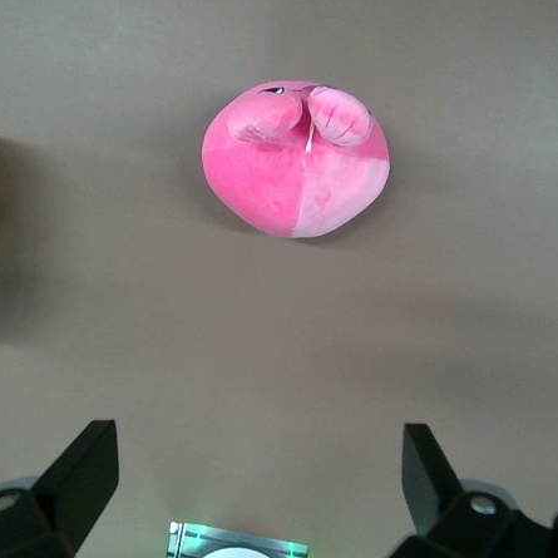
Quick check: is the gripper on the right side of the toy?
no
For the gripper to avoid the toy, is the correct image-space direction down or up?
down
